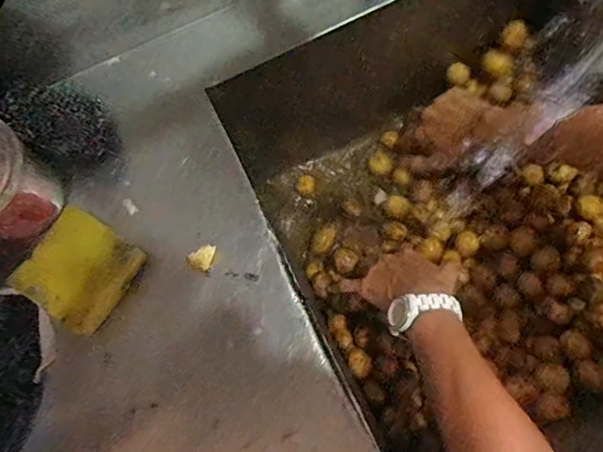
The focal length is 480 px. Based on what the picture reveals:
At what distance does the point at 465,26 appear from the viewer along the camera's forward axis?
546 mm

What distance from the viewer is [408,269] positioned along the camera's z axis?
0.463 meters

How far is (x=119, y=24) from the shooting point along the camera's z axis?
381 millimetres

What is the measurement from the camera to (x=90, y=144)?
0.382m

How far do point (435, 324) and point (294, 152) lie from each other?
33.2 centimetres

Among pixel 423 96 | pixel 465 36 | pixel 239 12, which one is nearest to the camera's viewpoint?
pixel 239 12

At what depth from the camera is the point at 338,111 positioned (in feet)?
2.043

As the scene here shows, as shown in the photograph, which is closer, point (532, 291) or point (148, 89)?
point (148, 89)

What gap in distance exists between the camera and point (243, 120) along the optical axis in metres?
0.610

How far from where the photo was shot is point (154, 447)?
33.4 centimetres

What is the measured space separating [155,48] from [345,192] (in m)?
0.299

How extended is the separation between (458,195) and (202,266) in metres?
0.332

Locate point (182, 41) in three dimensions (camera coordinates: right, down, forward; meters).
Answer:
(-0.098, -0.154, 0.404)

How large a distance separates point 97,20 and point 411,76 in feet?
1.220

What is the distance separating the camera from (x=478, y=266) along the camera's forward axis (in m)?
0.517

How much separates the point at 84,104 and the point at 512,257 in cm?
44.0

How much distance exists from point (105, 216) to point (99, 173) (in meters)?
0.034

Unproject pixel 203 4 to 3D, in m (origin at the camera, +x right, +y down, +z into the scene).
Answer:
(-0.081, -0.185, 0.405)

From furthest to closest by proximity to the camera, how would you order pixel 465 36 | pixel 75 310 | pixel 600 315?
1. pixel 465 36
2. pixel 600 315
3. pixel 75 310

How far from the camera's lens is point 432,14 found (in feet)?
1.793

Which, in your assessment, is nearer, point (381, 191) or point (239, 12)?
point (239, 12)

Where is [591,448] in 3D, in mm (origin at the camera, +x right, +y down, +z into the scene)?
(271, 208, 436)

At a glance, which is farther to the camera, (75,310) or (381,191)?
(381,191)
